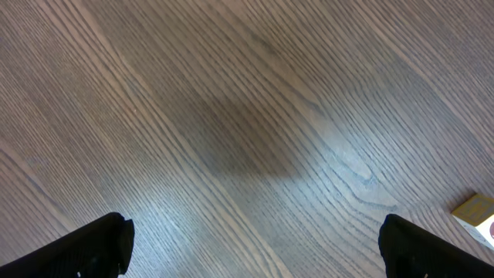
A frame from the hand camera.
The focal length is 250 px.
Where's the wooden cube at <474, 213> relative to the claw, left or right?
Easy: right.
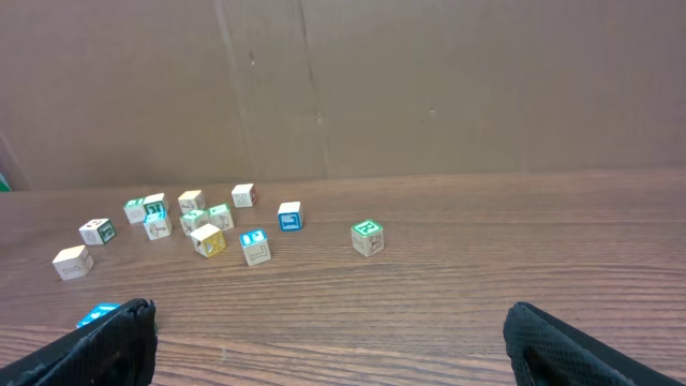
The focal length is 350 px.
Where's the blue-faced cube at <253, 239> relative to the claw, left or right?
Easy: left.
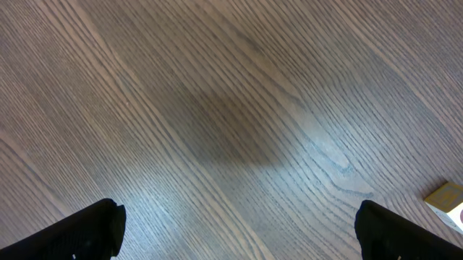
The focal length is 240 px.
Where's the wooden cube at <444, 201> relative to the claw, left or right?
Easy: right.
